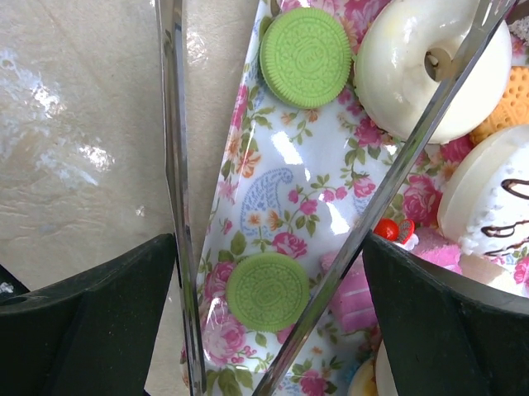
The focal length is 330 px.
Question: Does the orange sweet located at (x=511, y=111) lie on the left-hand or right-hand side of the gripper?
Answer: right

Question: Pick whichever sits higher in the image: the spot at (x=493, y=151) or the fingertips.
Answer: the spot at (x=493, y=151)

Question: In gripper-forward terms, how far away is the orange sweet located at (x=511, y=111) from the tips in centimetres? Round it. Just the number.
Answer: 6

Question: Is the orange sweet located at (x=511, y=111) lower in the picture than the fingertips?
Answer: no

